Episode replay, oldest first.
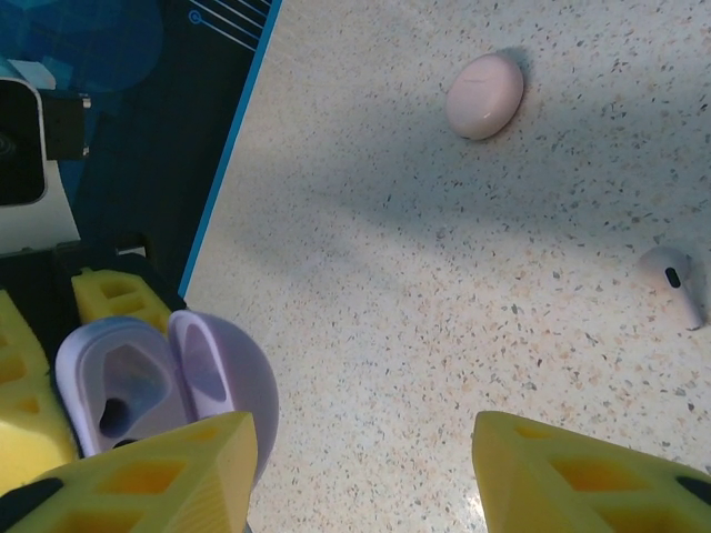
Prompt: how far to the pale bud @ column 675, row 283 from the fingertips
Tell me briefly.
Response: Roughly 0.135m.

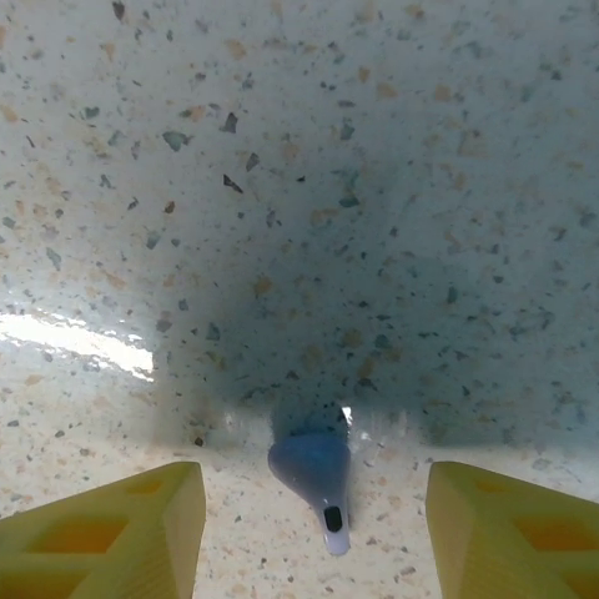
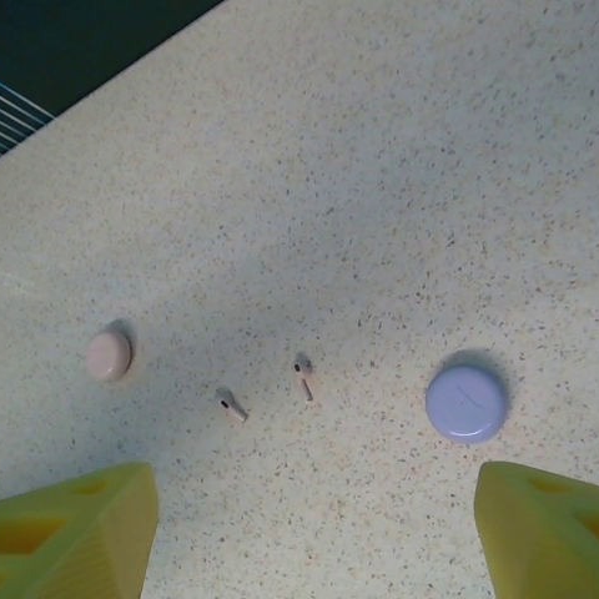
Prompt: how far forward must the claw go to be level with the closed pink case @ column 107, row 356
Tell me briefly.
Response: Around 0.314m to go.

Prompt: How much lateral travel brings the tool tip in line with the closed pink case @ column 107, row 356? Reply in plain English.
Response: Roughly 0.188m to the left for the closed pink case @ column 107, row 356.

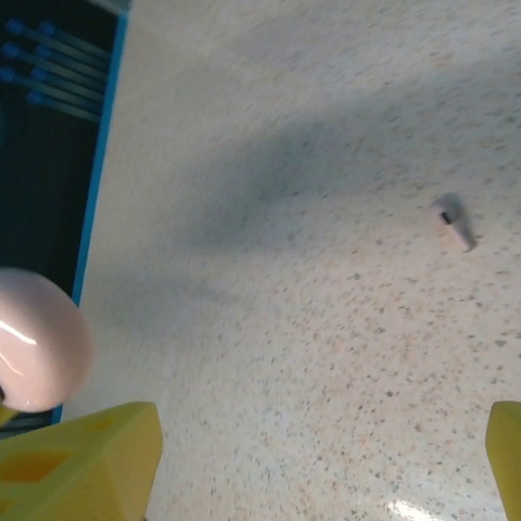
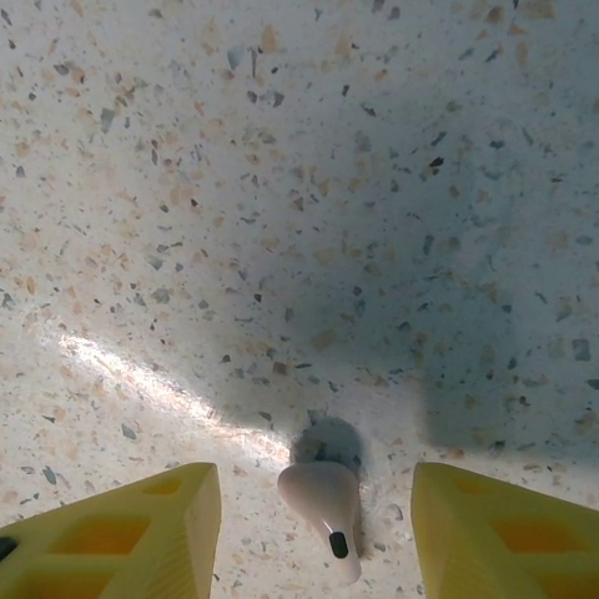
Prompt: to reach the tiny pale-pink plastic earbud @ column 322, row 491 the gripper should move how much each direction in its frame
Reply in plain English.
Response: To get to the tiny pale-pink plastic earbud @ column 322, row 491: 0.002m to the right, 0.004m down and 0.003m forward.

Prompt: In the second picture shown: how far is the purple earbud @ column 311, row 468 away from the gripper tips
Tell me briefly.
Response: My estimate: 0.003m.

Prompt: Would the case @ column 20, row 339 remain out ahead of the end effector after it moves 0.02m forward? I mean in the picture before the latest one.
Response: Yes.

